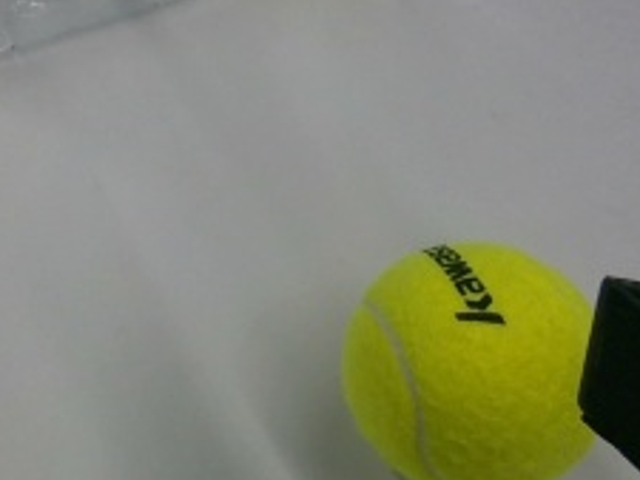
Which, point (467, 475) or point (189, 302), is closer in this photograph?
point (467, 475)

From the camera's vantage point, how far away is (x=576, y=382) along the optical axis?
0.472 feet

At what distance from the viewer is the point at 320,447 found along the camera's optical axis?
0.612 ft

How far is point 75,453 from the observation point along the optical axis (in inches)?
6.80

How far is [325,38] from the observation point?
0.271 meters

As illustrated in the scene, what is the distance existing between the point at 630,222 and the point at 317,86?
0.422 ft

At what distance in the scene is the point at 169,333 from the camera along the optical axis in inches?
7.69

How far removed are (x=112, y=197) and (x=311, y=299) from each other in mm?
80

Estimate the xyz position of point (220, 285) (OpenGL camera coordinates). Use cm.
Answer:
(-3.4, -1.5, -20.7)

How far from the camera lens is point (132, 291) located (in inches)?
7.89

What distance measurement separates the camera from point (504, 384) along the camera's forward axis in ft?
0.457

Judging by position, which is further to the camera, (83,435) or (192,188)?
(192,188)

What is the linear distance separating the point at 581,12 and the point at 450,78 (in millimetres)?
79

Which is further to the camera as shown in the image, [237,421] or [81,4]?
[81,4]

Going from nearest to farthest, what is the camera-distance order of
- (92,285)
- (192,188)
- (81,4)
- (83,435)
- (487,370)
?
1. (487,370)
2. (83,435)
3. (92,285)
4. (192,188)
5. (81,4)

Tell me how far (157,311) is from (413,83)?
14.3 cm

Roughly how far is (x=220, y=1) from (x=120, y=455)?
19.7 cm

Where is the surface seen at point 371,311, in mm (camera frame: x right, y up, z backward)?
(12, -18, -162)

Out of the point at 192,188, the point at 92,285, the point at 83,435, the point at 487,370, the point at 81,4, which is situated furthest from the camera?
the point at 81,4

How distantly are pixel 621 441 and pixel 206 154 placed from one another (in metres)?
0.175

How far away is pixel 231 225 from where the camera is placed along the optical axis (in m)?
0.219

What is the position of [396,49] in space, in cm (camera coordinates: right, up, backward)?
(3.2, 8.1, -27.4)

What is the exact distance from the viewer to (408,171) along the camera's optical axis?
24.3cm
